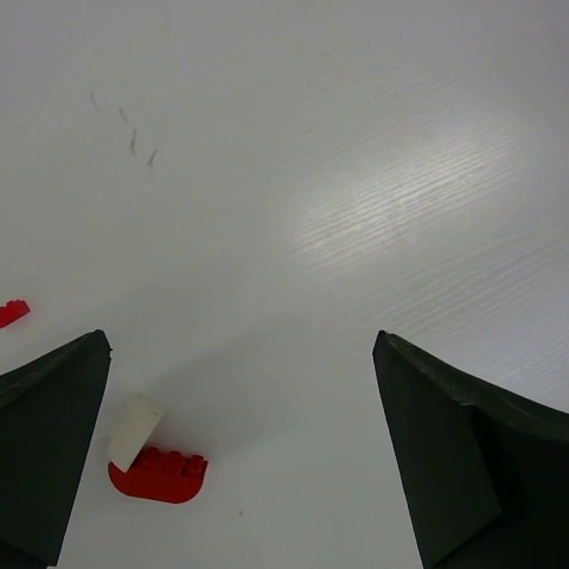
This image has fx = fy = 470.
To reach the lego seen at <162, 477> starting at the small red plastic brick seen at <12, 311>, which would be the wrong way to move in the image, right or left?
left

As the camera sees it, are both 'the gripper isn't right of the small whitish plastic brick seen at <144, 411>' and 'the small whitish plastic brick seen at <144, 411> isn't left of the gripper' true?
no

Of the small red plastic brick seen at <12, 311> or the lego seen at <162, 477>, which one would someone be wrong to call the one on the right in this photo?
the small red plastic brick

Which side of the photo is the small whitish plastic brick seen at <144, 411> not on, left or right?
right

